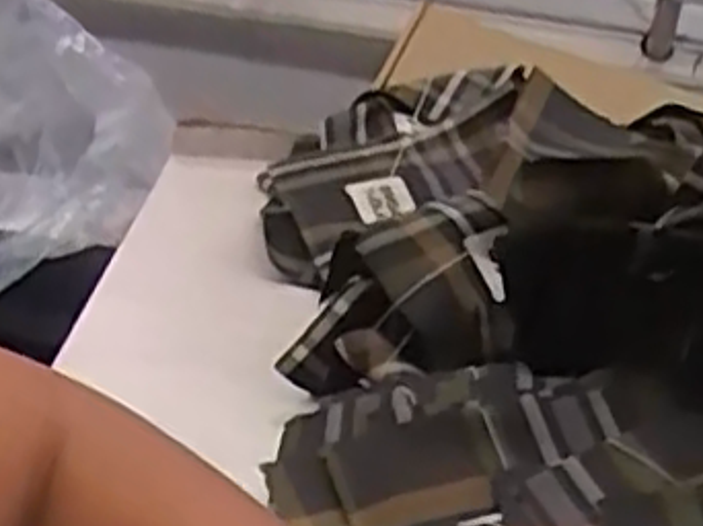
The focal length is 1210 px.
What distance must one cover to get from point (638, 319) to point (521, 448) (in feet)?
0.284

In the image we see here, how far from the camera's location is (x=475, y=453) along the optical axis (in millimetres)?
463

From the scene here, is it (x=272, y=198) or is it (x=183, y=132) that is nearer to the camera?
(x=272, y=198)

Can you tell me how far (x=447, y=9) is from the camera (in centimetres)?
133.3

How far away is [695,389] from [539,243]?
9.2cm

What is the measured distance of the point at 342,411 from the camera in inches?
19.75

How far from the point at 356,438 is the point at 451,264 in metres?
0.111

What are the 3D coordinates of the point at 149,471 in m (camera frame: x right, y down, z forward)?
(-0.056, 0.058, 0.337)

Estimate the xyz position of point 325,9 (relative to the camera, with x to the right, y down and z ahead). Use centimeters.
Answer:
(-2.7, -27.6, 133.7)

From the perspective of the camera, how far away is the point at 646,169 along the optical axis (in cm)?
58.5

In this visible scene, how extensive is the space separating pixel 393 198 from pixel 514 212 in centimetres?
11.6

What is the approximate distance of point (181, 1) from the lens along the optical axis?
143.0 centimetres

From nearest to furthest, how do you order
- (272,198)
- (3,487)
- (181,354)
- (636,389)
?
(3,487), (636,389), (181,354), (272,198)

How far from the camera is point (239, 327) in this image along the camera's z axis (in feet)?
2.064

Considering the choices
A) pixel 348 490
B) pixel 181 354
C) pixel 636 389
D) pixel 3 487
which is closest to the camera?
pixel 3 487

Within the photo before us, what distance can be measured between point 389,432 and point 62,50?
1.252 ft

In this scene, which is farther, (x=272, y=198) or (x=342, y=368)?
(x=272, y=198)

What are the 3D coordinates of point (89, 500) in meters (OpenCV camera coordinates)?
(-0.070, 0.063, 0.323)

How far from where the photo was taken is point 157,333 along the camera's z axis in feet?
2.114

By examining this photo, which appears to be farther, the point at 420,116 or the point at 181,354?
the point at 420,116

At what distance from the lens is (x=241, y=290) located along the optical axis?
65.4cm

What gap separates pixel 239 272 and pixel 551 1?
65.0 cm

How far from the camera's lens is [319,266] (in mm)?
644
